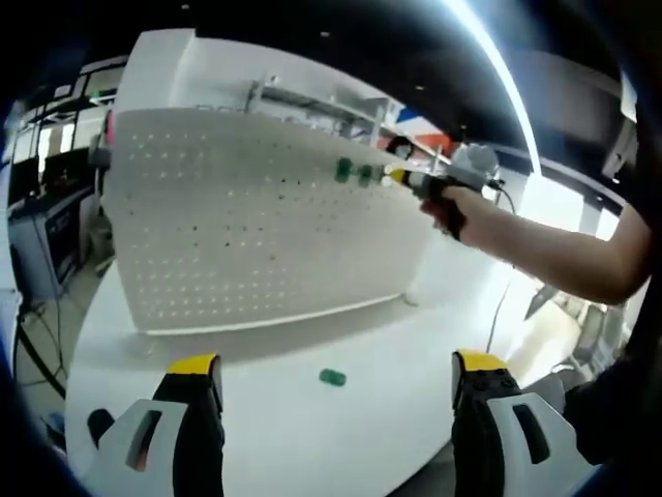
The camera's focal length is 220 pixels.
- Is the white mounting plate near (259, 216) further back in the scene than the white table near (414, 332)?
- No
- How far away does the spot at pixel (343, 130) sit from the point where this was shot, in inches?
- It's 111.2 inches away.
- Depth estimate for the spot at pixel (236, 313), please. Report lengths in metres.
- Its depth is about 0.369 metres.
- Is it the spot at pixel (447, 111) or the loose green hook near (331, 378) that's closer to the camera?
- The loose green hook near (331, 378), it seems.
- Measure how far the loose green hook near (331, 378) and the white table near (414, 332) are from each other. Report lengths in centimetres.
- Just about 26.4 centimetres.
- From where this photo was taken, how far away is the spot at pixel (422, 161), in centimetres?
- 349.1 centimetres from the camera.
